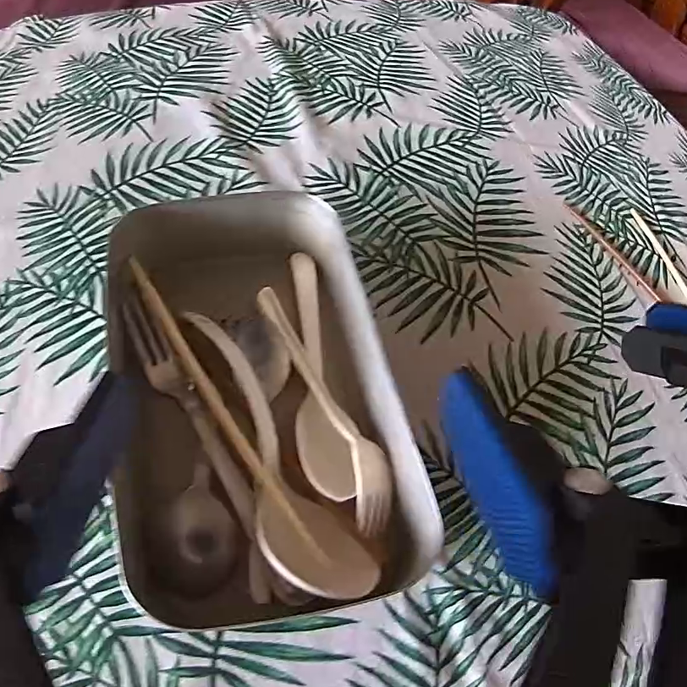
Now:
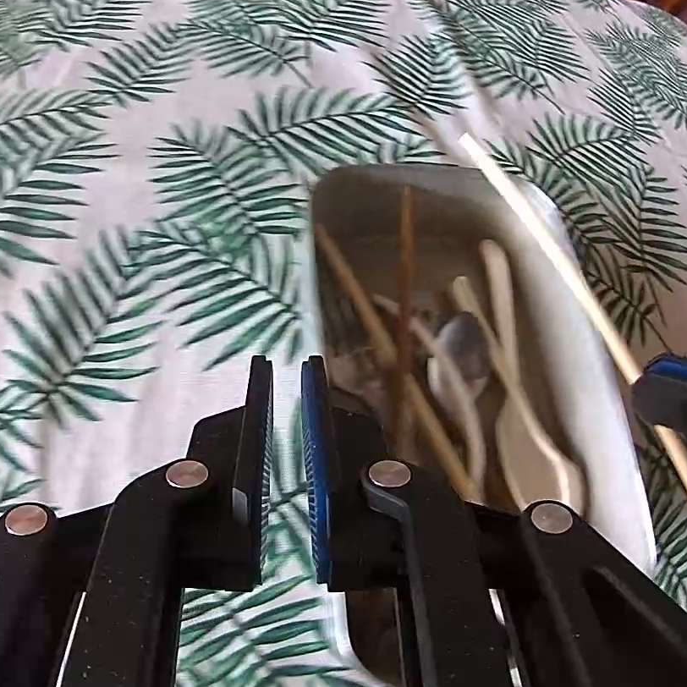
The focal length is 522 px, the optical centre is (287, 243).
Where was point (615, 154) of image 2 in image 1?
[453, 155]
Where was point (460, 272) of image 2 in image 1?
[267, 284]
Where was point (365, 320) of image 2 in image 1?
[171, 335]
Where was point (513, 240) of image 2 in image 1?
[315, 251]
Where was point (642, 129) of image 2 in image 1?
[489, 127]
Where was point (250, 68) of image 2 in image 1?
[103, 131]
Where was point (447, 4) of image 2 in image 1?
[294, 42]
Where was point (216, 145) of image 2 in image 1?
[69, 202]
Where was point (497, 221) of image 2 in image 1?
[297, 236]
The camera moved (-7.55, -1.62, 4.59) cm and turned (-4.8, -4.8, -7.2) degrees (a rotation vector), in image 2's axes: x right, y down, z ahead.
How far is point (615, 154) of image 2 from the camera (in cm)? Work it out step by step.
Same point in image 1: (453, 155)
Lens distortion: too large to triangulate
Estimated depth ≈ 34.4 cm
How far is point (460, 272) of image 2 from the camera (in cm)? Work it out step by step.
Same point in image 1: (267, 284)
Lens distortion: small
Without the rotation = (267, 284) rotated by (4.8, 4.8, 7.2) degrees = (308, 240)
Parallax in x = 308 − 460 = -152 px
Pixels from centre = 308 − 287 = 21 px
Depth = (focal length × move right − pixels from centre × move ahead) ÷ parallax = (522 × (-7.55) − 21 × 4.59) ÷ (-152) = (-3941.1 − 96.39) ÷ (-152) = -4037.49 ÷ (-152) = 26.6 cm
